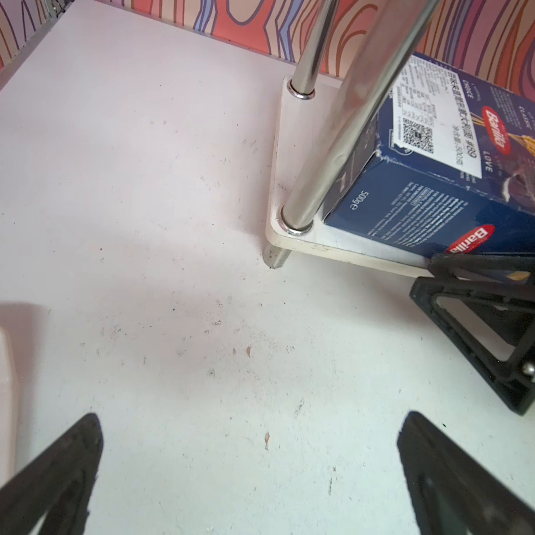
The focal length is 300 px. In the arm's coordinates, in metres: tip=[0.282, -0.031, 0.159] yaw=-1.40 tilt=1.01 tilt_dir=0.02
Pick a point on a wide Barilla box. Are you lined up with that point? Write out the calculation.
Wide Barilla box: pixel (473, 170)
Where the gripper would land if it went straight down: (200, 441)
Offset right in the image ≈ 0.161 m
Offset up in the image ≈ 0.150 m
Image right, in the arm's axes = (cos(yaw), sin(yaw)) = (cos(-1.40), sin(-1.40)) = (0.170, -0.985)
Image up, in the arm's axes = (-sin(yaw), cos(yaw)) = (0.985, 0.170)
Move = offset right × image right + offset up × image up = 0.161 × (0.170, -0.985) + 0.150 × (0.985, 0.170) = (0.175, -0.133) m
Target = tip + move = (0.282, -0.031) + (0.175, -0.133) = (0.457, -0.164) m
Distance to move = √(0.175² + (-0.133)²) = 0.220 m
Lined up (within 0.02 m)? 0.220 ≥ 0.02, so no
